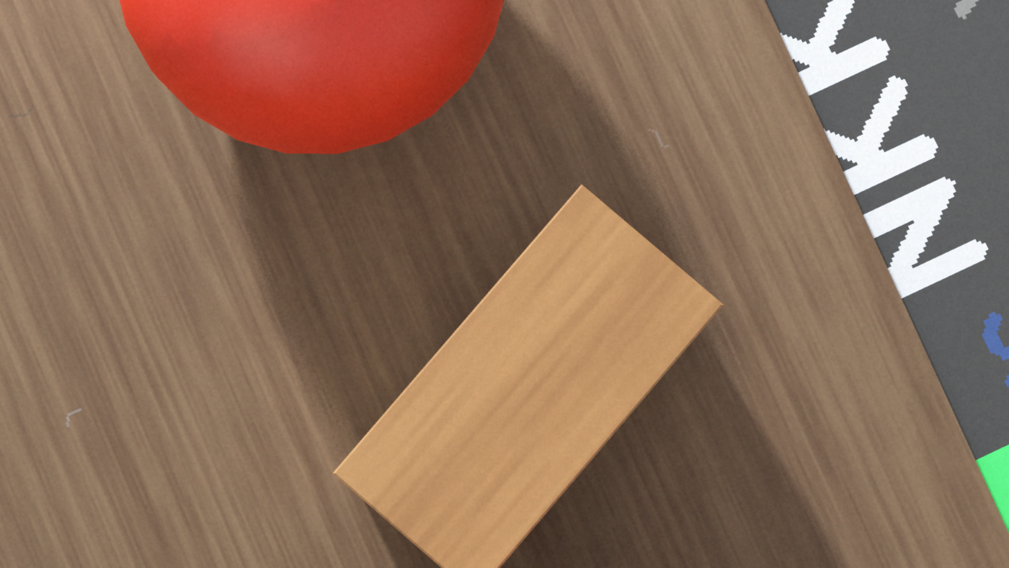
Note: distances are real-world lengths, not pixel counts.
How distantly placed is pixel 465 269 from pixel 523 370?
0.165 feet

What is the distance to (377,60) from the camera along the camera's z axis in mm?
349

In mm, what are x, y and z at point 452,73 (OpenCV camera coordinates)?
(-9, -35, 363)

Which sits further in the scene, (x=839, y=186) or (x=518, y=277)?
(x=839, y=186)

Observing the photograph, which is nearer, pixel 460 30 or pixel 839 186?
pixel 460 30

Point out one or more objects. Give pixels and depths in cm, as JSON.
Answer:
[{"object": "block", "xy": [528, 388], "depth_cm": 35.1}]

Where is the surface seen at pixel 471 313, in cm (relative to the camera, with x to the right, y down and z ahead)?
(-0.5, 0.5, 35.2)

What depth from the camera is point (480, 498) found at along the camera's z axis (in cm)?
35.0

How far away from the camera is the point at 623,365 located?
35.2 cm

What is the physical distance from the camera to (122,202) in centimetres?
39.9

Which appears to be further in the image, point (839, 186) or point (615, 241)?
point (839, 186)

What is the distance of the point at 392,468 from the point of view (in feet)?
1.15

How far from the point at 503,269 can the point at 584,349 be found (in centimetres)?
5.0

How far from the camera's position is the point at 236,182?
15.73 inches

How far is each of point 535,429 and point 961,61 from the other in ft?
0.38

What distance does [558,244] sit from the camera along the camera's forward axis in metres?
0.35

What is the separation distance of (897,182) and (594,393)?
3.36 inches

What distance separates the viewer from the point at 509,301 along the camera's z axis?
353mm
